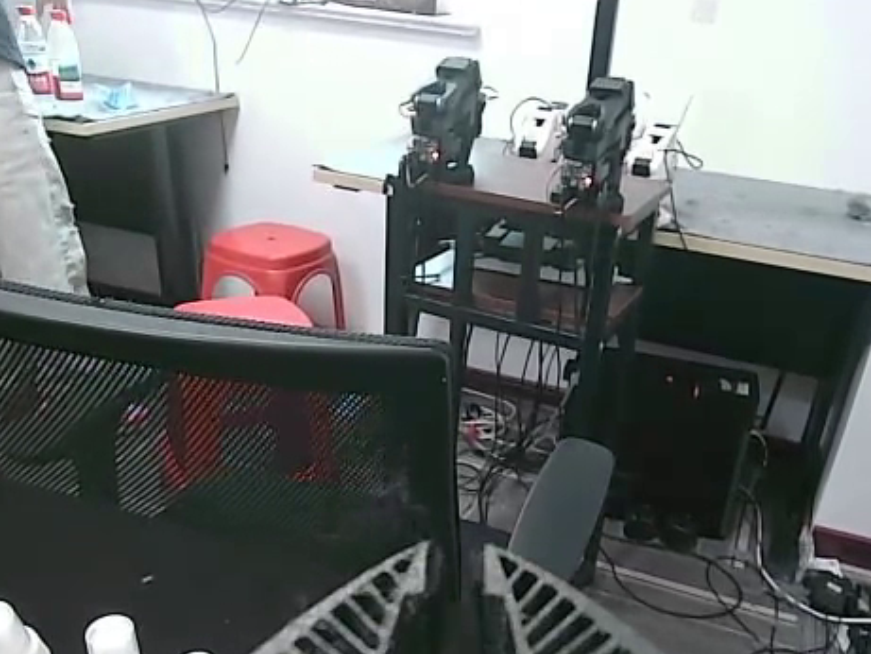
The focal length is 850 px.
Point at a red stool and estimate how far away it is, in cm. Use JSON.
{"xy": [259, 259], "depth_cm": 182.0}
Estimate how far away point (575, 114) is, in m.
1.036
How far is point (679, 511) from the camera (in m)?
1.623
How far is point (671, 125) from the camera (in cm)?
149.2
